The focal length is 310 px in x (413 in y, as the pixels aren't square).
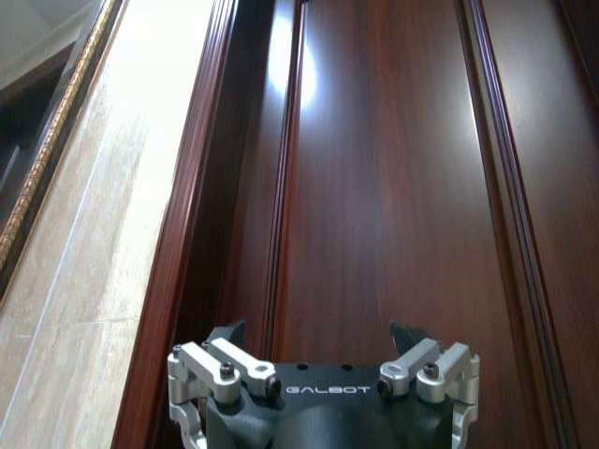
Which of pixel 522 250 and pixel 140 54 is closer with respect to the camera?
pixel 522 250

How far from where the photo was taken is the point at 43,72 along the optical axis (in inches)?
49.47

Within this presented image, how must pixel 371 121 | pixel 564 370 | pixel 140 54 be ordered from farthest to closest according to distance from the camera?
pixel 140 54 → pixel 371 121 → pixel 564 370

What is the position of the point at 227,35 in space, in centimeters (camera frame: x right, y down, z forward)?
(-18.7, -36.7, 76.6)

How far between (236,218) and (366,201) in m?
0.296

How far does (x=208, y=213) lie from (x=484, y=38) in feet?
1.901

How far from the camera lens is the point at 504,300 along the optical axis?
0.406 meters

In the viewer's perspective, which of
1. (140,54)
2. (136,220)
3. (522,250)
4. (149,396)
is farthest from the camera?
(140,54)

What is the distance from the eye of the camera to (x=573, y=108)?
44.5cm

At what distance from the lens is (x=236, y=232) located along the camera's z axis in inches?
26.39

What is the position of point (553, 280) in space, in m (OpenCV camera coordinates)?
(0.323, 0.049, 0.388)

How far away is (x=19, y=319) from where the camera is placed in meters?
0.698

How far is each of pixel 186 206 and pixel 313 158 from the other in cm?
26.5

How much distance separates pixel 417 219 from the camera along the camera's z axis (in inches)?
19.65

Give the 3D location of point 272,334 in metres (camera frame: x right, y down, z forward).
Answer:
(-0.052, 0.141, 0.546)

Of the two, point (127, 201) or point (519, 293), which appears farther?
point (127, 201)

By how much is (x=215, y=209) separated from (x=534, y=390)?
568mm

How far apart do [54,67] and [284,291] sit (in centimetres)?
130.0

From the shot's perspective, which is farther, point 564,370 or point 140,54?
point 140,54

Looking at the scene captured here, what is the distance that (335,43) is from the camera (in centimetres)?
74.2

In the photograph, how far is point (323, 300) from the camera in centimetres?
52.5

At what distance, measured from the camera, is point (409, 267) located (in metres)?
0.478

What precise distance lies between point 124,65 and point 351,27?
2.389 feet
